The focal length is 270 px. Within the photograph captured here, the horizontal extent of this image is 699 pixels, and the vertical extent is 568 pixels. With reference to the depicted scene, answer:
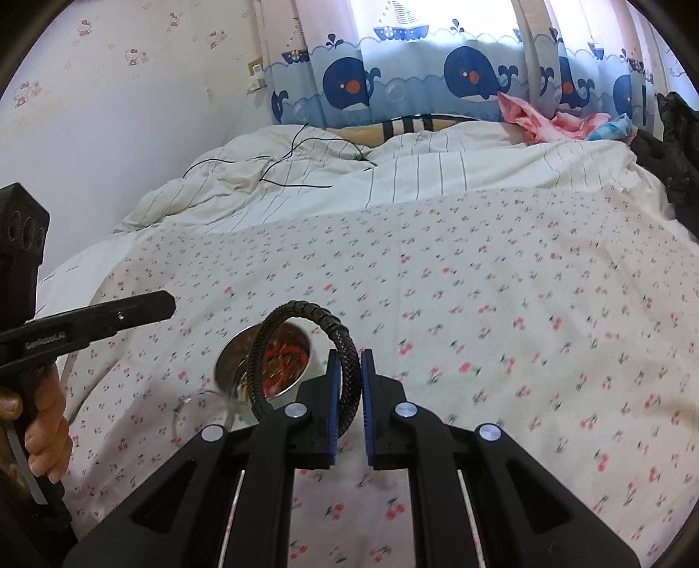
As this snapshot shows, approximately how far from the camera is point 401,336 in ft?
0.854

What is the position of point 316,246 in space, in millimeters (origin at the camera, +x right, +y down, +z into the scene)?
(-57, -78, 439)

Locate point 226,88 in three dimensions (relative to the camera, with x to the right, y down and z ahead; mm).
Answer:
(-571, -947, 874)

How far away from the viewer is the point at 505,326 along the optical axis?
0.739ft

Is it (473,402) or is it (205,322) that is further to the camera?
(205,322)

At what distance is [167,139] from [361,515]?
1.216m

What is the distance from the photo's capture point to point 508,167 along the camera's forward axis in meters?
0.502

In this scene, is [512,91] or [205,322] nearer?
[205,322]

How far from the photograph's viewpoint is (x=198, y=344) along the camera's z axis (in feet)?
1.037

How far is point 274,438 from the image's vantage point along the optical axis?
0.214 ft

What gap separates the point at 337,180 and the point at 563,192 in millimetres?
570

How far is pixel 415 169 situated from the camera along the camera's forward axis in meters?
0.579

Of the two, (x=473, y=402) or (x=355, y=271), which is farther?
(x=355, y=271)

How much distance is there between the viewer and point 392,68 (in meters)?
0.725

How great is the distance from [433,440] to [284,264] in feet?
1.290

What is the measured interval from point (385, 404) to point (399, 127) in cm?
100.5

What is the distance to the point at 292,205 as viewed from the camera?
2.073ft

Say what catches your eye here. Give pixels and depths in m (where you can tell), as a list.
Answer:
- tin (227, 354): 0.245 m
- whale curtain (437, 83): 0.735 m
- thin silver hoop (201, 406)
- black braided bracelet (306, 313)
